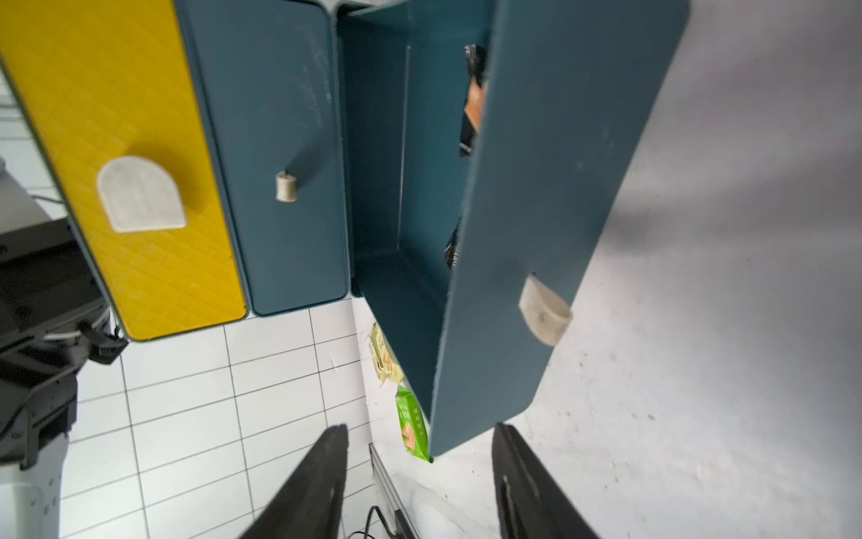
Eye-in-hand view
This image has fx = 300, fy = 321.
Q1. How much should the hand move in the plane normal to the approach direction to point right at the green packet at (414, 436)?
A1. left 1.2 cm, down 23.2 cm

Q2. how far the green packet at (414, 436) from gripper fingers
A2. 28.8 cm

